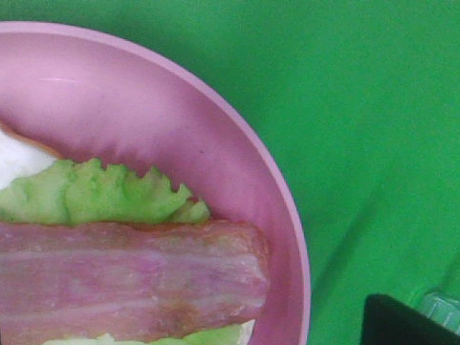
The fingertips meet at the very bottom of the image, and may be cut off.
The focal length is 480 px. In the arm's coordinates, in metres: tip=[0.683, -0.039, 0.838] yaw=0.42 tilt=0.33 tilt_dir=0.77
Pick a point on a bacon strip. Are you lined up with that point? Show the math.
Bacon strip: pixel (138, 282)
Where the gripper would land: (126, 264)
Offset right in the picture ~ 0.003 m
Offset up in the picture ~ -0.007 m
Picture right, in the arm's axes = (cos(yaw), sin(yaw)) = (cos(0.42), sin(0.42)) = (0.913, 0.408)
Picture up, in the arm's axes = (-sin(yaw), cos(yaw)) = (-0.408, 0.913)
Move = offset right * picture right + offset up * picture up = 0.003 * (0.913, 0.408) + (-0.007) * (-0.408, 0.913) = (0.006, -0.005) m
Goal = tip + move = (0.683, -0.039) + (0.006, -0.005) = (0.689, -0.044) m
Length of the move = sqrt(0.006**2 + (-0.005)**2) = 0.008 m
Lined up (within 0.02 m)? 0.008 < 0.02, so yes
